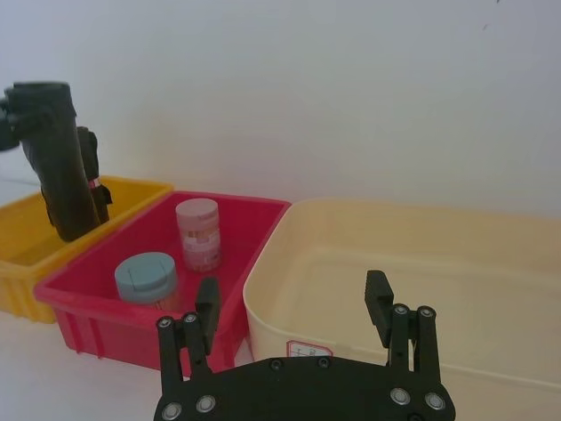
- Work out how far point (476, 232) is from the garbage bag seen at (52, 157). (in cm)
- 47.2 centimetres
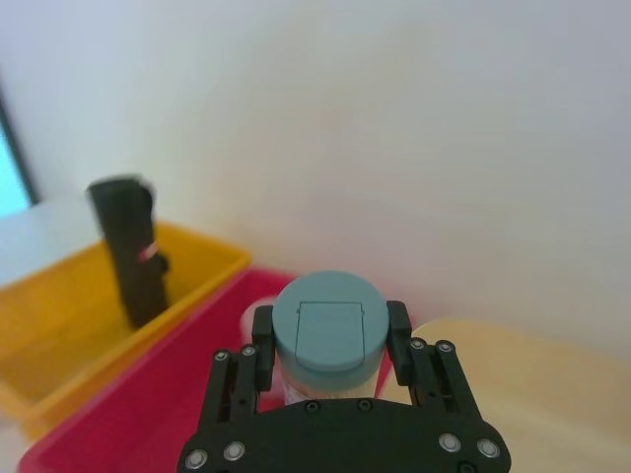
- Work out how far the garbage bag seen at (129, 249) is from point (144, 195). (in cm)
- 5.4 centimetres
